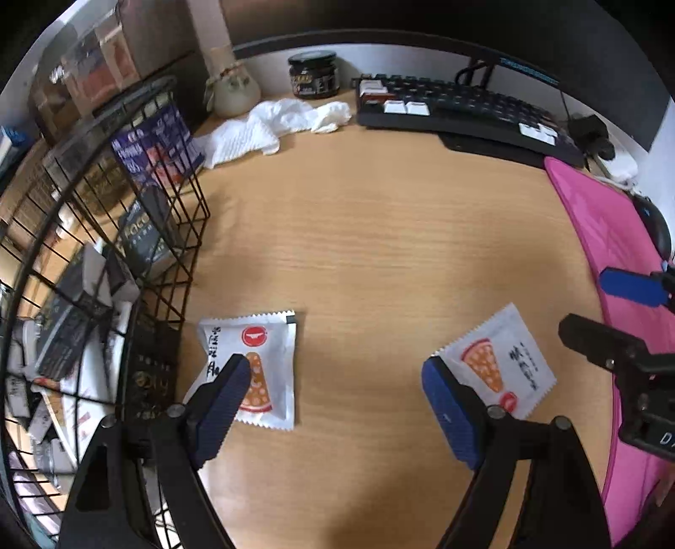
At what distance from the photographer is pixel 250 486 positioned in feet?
0.306

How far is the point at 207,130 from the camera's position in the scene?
24.4 centimetres

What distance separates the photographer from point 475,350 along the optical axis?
112mm

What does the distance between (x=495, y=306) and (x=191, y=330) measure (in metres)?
0.170

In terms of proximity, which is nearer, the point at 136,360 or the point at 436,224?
the point at 136,360

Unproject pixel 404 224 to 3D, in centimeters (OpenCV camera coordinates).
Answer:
(4.2, -3.8, 15.1)

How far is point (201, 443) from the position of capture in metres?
0.057

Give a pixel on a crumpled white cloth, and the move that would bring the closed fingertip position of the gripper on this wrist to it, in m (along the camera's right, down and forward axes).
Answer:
[274,123], offset (-0.057, -0.191, 0.078)

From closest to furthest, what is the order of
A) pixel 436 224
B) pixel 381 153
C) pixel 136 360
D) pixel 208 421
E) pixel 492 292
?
pixel 208 421, pixel 136 360, pixel 492 292, pixel 436 224, pixel 381 153

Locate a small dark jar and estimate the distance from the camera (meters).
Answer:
(314, 73), 0.220 meters

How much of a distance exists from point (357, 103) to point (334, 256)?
6.59 inches

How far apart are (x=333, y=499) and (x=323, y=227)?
149 millimetres

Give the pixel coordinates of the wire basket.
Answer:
(126, 236)

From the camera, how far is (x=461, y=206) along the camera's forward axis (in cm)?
15.6

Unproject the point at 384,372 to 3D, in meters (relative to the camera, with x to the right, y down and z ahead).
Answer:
(0.023, 0.040, 0.114)

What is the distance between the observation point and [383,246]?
0.145m

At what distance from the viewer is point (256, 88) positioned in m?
0.242

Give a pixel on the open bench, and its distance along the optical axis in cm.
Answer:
(379,236), 14.8 cm

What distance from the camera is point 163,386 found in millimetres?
103

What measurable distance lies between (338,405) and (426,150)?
199 mm

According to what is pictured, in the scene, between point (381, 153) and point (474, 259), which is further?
point (381, 153)
